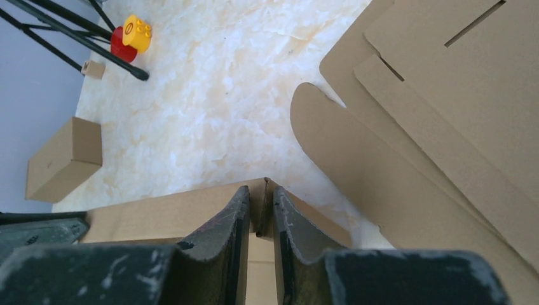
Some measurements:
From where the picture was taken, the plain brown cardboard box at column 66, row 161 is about 47.4cm away.
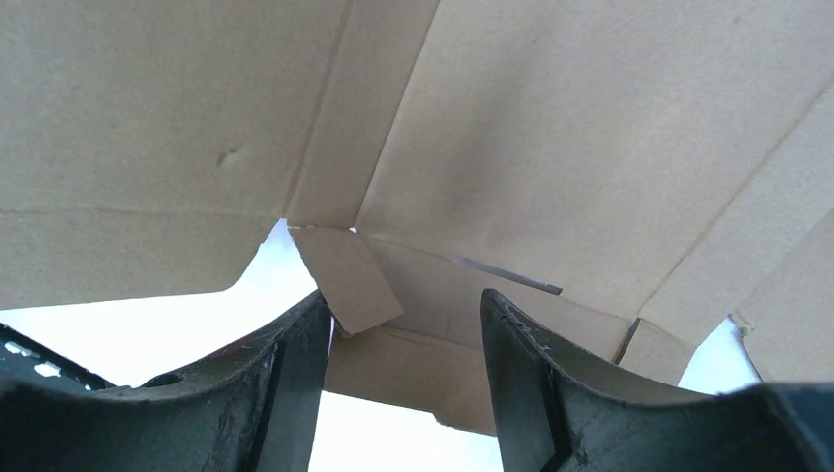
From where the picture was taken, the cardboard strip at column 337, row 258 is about 14.2cm away.
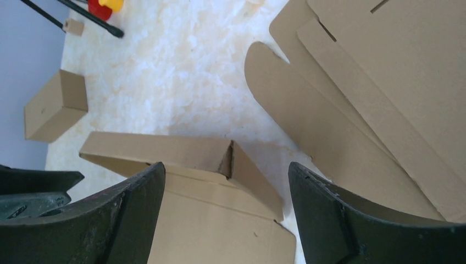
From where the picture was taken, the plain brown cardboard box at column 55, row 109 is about 49.3cm away.
